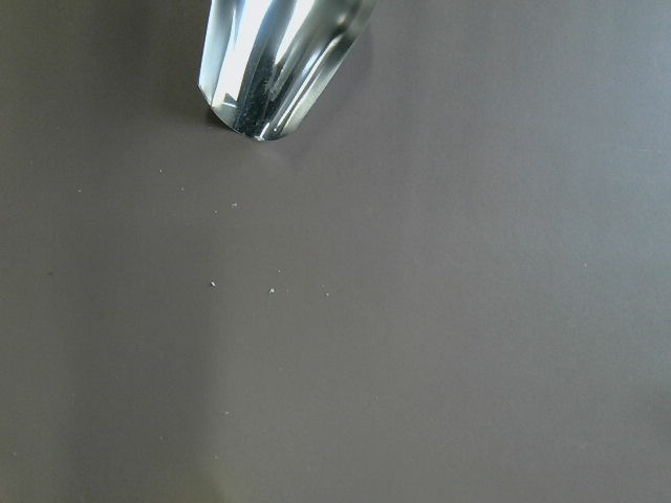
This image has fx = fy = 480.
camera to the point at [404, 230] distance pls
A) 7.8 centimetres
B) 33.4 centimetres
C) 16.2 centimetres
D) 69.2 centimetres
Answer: B
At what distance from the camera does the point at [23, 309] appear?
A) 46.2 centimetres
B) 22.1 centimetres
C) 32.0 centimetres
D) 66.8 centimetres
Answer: C
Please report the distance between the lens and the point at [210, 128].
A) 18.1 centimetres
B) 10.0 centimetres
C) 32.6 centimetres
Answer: C
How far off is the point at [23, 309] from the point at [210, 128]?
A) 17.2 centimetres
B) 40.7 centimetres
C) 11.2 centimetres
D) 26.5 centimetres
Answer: A
